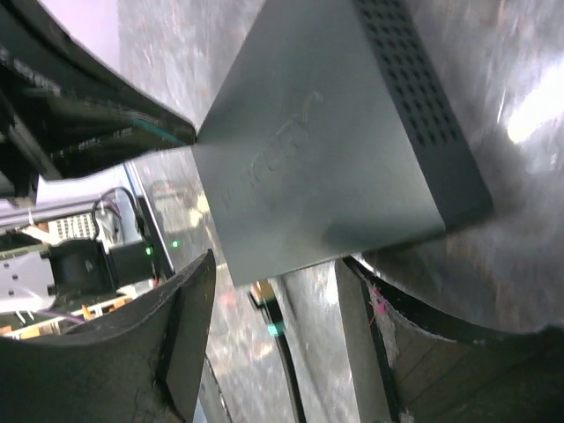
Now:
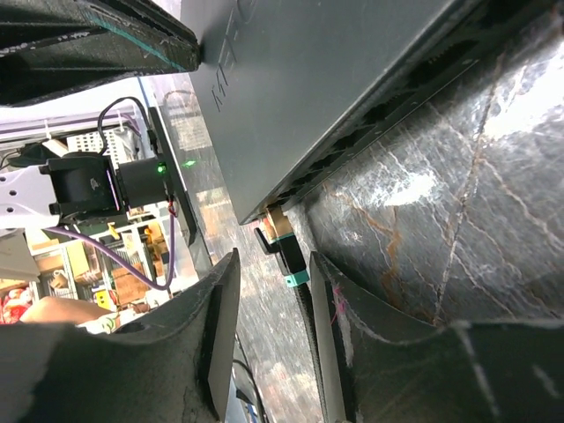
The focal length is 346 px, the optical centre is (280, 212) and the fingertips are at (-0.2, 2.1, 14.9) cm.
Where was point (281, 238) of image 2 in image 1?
[266, 299]
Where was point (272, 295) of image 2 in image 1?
[259, 356]
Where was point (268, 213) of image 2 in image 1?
[257, 281]
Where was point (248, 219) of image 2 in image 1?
[243, 285]
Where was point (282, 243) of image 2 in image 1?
[266, 302]
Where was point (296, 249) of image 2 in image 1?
[278, 309]
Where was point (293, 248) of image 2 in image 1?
[276, 307]
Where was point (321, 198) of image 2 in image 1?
[298, 276]
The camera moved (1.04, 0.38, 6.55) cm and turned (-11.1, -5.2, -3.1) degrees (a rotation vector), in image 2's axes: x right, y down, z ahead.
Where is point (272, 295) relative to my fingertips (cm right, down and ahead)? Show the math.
In image 1: (259, 356)
Lens distortion: small, but the shift is too small to rely on once the turn is undone
Depth ≈ 22.7 cm
Right of the camera = (x - centre x) · depth / focal length = (272 - 280) · 22.7 / 346 = -0.5 cm
Down from the camera = (y - centre y) · depth / focal length = (295 - 212) · 22.7 / 346 = 5.4 cm
Offset = (right, down, depth) - fingertips = (-0.5, 5.4, 22.7) - (-0.2, 2.1, 14.9) = (-0.3, 3.3, 7.8) cm
Is that point where the fingertips would close? no
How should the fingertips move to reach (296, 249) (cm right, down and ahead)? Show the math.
In image 1: (278, 309)
Lens distortion: small, but the shift is too small to rely on once the turn is undone
Depth ≈ 14.7 cm
Right of the camera = (x - centre x) · depth / focal length = (296 - 280) · 14.7 / 346 = 0.7 cm
Down from the camera = (y - centre y) · depth / focal length = (249 - 212) · 14.7 / 346 = 1.6 cm
Offset = (right, down, depth) - fingertips = (0.7, 1.6, 14.7) - (-0.2, 2.1, 14.9) = (0.9, -0.5, -0.2) cm
Is that point where the fingertips would close? yes
